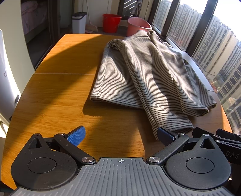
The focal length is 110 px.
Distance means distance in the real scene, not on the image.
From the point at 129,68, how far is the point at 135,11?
2226mm

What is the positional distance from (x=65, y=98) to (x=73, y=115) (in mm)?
49

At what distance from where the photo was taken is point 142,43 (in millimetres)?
350

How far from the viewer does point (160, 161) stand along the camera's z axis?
0.062 m

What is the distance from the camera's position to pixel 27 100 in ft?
0.687

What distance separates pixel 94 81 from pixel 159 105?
16.4 cm

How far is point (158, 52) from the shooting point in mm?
315

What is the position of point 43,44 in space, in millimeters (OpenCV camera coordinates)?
(-1127, -809, 1217)

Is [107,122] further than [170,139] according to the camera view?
Yes

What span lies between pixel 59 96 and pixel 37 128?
0.293 feet

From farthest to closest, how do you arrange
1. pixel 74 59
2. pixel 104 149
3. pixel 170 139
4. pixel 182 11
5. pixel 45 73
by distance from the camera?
pixel 182 11 → pixel 74 59 → pixel 45 73 → pixel 104 149 → pixel 170 139

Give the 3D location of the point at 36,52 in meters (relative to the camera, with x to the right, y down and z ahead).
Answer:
(-1.130, -0.647, 1.099)

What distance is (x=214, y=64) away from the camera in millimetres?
764

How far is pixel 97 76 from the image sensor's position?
269mm

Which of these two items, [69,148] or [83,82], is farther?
[83,82]

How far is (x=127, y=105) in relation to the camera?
0.233m

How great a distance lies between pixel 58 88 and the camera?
0.793 ft
